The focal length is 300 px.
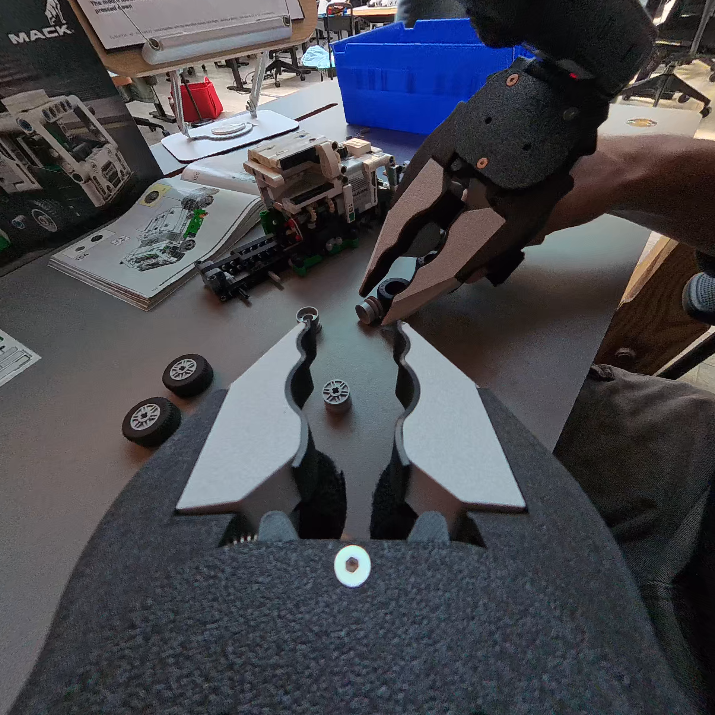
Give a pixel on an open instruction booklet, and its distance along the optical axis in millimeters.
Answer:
[155,232], 347 millimeters

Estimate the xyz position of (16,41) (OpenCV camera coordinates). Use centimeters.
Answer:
(-31.2, -28.9, 27.5)

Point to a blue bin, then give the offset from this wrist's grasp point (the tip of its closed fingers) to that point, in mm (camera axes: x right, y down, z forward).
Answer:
[406,77], offset (70, -387, 278)

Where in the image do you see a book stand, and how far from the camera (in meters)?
(232, 127), 0.539 meters

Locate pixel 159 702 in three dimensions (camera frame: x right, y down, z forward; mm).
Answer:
(-24, 43, 37)

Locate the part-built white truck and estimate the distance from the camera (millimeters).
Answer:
(317, 186), 258 millimeters

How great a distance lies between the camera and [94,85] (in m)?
0.326

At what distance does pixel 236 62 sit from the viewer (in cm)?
450.6

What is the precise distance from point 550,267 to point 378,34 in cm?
56.2

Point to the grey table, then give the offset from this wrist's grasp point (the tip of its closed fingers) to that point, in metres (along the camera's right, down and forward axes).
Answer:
(97, 309), offset (-0.241, -0.030, 0.125)

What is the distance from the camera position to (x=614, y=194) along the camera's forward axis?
196 millimetres

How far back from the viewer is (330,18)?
7.497ft

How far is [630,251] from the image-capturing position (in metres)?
0.266

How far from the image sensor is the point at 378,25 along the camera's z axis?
9.978ft

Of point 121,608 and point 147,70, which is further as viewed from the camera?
point 147,70

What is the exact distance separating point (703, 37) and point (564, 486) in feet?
11.849

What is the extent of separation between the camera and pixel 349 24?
7.601ft

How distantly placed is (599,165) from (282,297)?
24.2 centimetres

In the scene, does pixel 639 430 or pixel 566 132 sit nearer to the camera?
pixel 566 132

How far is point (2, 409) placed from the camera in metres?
0.217

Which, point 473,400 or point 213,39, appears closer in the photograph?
point 473,400

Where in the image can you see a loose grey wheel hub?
(336, 394)

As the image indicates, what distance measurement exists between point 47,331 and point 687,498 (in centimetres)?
56.5
